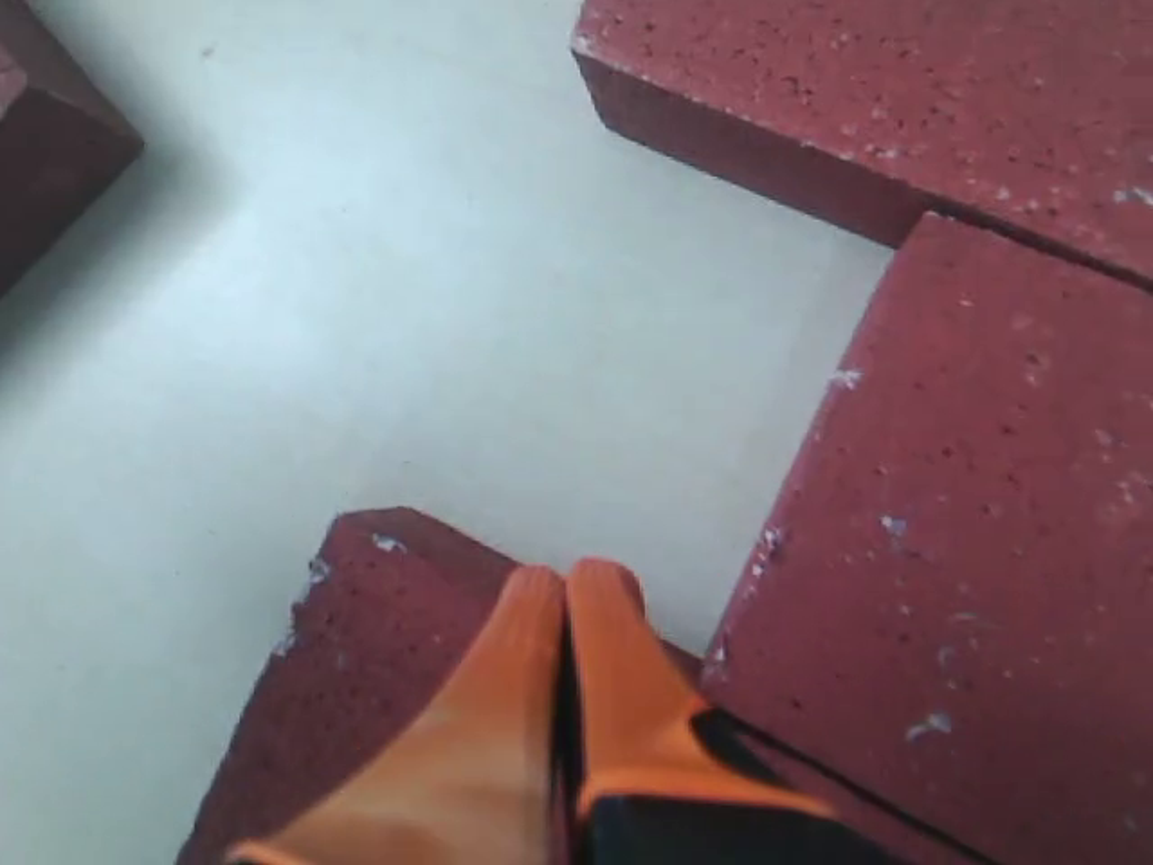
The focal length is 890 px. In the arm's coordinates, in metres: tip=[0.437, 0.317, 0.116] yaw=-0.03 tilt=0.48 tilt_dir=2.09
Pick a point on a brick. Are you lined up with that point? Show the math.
Brick: at (934, 629)
Where the gripper would land: (685, 532)
Offset right in the picture ≈ 0.057 m
Offset up in the picture ≈ -0.012 m
Picture right, in the arm's axes = (cos(yaw), sin(yaw)) = (cos(-0.03), sin(-0.03)) = (1.000, -0.030)
Picture up, in the arm's axes = (-sin(yaw), cos(yaw)) = (0.030, 1.000)
Move = offset right × picture right + offset up × picture up = 0.057 × (1.000, -0.030) + (-0.012) × (0.030, 1.000) = (0.057, -0.014) m
Target = tip + move = (0.437, 0.317) + (0.057, -0.014) = (0.494, 0.303) m
Length of the move = √(0.057² + (-0.014)²) = 0.059 m
Lined up (within 0.02 m)? 0.059 ≥ 0.02, so no
